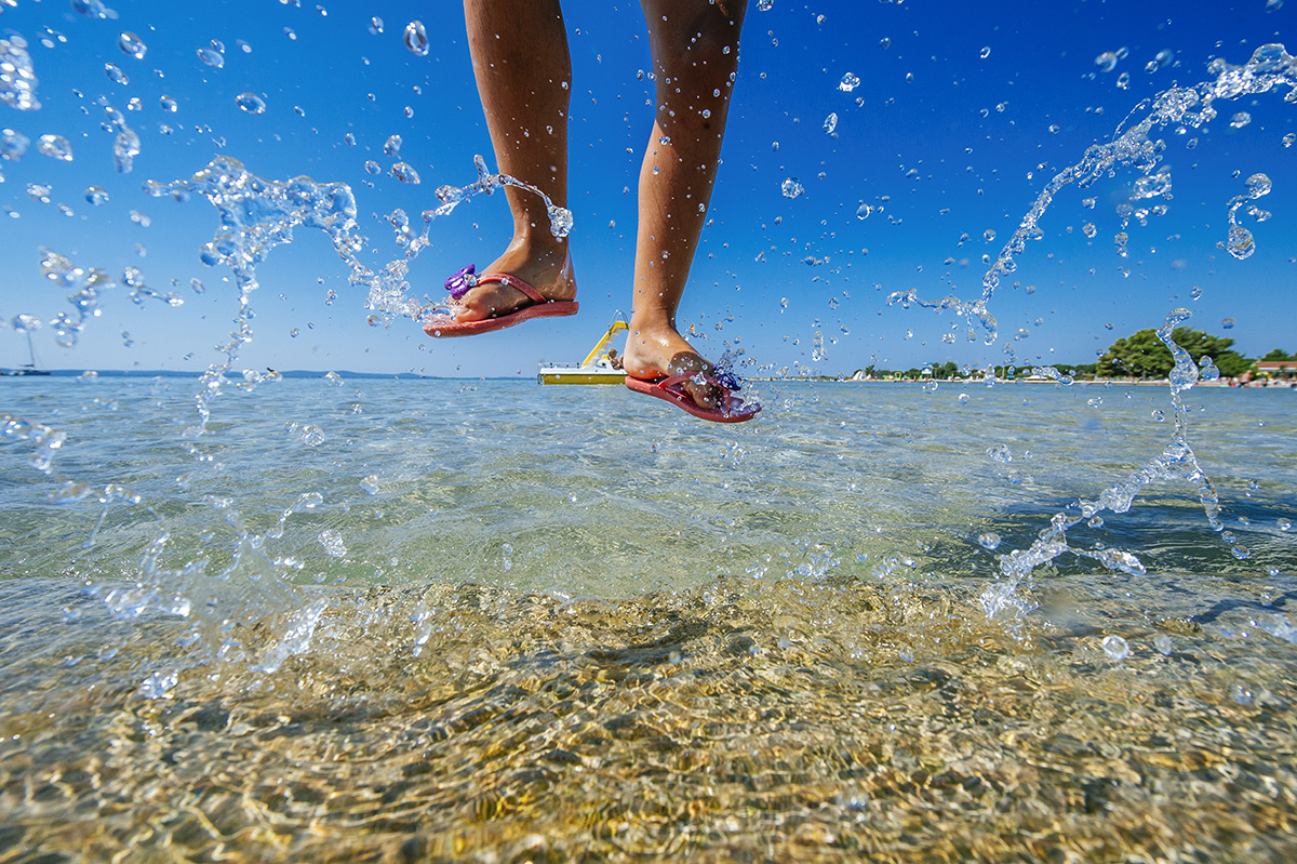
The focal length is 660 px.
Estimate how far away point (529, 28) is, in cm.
85.0
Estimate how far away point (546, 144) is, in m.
0.88
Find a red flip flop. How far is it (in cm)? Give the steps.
Position in the image: (505, 319)
Endpoints: (423, 329), (573, 300)
Span in the image = √((573 − 423)² + (329 − 300)²) = 153 px
Physical span ≈ 21.0 cm
Depth = focal length × physical span ÷ span in the image = 660 × 21.0 ÷ 153 = 90.6 cm
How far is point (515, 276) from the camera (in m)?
0.91
